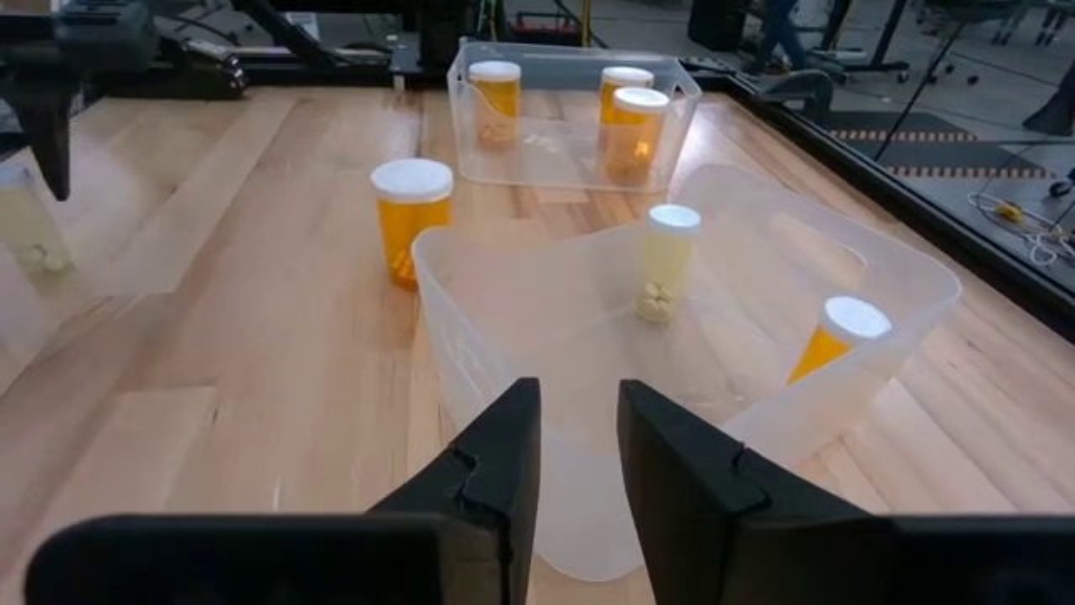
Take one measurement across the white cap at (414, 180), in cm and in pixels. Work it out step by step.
Physical span ≈ 4.4 cm
Opposite edges: (372, 180), (452, 180)
Span in pixels = 452 − 372 = 80 px
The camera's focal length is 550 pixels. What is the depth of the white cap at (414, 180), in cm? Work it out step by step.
Depth = focal length × physical span / span in pixels = 550 × 4.4 / 80 = 30.2 cm
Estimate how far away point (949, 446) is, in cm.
26.2
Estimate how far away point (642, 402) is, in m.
0.09
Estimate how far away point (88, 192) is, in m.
0.41
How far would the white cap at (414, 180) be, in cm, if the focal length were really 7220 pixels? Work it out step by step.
Depth = focal length × physical span / span in pixels = 7220 × 4.4 / 80 = 397.1 cm
